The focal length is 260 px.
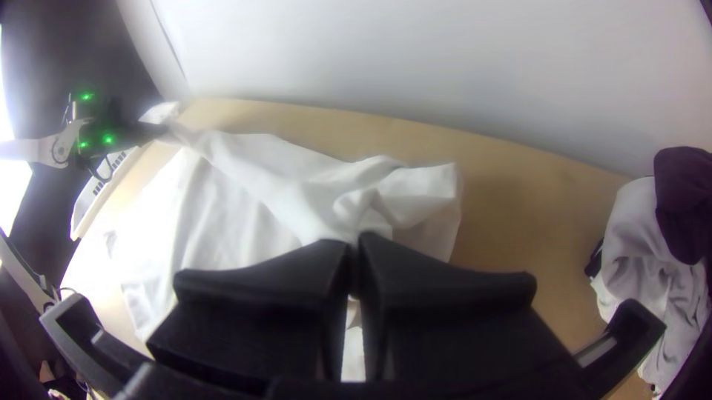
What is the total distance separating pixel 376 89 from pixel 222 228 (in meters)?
0.395

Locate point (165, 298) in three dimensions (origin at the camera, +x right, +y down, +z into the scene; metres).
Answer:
(-0.267, 0.180, 0.245)

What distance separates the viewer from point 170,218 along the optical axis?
34.2cm

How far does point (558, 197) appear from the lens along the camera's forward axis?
255 mm

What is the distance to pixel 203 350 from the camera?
28mm

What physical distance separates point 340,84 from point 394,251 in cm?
53.0

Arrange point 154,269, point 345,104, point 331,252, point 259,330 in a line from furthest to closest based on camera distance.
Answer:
point 345,104 → point 154,269 → point 331,252 → point 259,330

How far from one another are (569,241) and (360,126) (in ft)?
1.150

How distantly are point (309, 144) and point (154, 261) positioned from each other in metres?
0.326

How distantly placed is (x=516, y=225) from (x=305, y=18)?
0.519 metres

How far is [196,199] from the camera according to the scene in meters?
0.361

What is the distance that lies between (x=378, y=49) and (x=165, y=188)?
1.627 ft

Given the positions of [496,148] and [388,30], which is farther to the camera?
[388,30]

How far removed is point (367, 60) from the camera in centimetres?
47.3

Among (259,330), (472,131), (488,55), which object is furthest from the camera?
(472,131)

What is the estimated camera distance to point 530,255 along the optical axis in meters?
0.220

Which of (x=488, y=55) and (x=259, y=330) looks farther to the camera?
(x=488, y=55)

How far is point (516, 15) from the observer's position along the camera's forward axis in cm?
27.8

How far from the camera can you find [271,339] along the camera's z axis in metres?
0.033

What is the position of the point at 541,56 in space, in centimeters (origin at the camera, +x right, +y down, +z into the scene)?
(29.9, -18.4, 30.1)

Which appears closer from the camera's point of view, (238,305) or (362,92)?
(238,305)

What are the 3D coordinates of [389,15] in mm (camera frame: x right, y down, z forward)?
(57, -268, 382)

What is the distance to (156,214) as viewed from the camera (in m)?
0.355
